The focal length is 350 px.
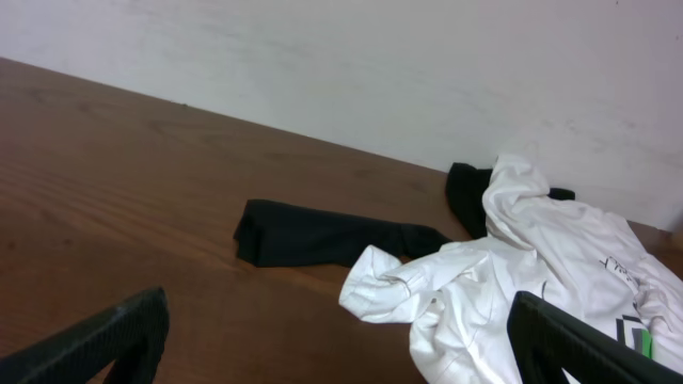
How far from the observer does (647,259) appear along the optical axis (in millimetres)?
476

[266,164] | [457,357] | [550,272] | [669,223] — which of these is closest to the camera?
[457,357]

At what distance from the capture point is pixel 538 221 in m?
0.423

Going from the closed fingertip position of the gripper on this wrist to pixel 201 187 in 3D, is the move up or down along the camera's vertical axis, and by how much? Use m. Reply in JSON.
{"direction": "up", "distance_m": 0.039}

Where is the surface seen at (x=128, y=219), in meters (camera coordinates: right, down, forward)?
(-0.212, 0.029, 0.347)

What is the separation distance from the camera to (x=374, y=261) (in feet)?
1.160

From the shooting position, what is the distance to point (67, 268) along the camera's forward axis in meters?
0.284

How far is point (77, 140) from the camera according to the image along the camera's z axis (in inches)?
17.57

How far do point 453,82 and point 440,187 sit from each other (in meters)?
0.168

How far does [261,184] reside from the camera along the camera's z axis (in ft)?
1.509

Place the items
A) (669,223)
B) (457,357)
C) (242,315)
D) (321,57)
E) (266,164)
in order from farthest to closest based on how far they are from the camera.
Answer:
(669,223), (321,57), (266,164), (242,315), (457,357)

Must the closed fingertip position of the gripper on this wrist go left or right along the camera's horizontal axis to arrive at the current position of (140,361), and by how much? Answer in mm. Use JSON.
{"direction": "left", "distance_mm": 48}

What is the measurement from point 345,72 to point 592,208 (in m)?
0.463

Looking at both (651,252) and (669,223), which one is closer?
(651,252)

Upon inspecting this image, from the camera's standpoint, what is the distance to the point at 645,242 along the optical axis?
56.4 cm

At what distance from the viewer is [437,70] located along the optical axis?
0.542m

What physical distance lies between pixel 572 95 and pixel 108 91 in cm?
76.7

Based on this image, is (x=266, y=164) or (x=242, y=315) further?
(x=266, y=164)

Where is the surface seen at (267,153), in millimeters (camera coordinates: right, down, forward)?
(-109, -57, 534)

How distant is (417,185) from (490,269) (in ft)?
0.779

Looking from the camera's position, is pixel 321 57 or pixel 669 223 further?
pixel 669 223

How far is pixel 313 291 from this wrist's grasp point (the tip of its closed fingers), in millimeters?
236

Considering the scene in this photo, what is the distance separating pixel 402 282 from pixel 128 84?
1.969ft

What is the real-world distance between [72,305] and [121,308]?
24.1 cm

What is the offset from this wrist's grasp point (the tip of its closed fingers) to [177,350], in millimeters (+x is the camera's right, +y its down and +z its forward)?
(-115, 80, 152)

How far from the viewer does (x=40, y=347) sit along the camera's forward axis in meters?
0.062

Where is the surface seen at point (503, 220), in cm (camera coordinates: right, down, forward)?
(20.6, 3.8, 43.2)
